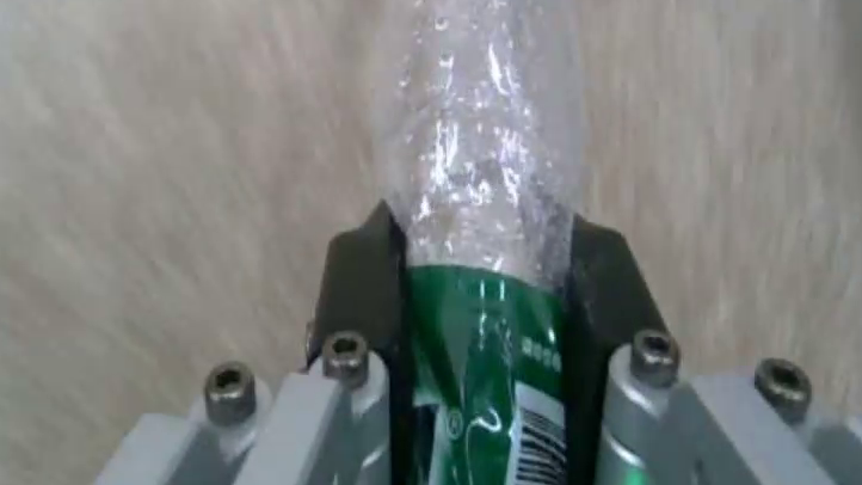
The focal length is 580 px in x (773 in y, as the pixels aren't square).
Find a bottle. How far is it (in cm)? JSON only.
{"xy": [480, 84], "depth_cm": 11.8}
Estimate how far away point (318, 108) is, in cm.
22.4
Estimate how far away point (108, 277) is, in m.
0.20
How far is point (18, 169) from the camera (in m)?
0.21
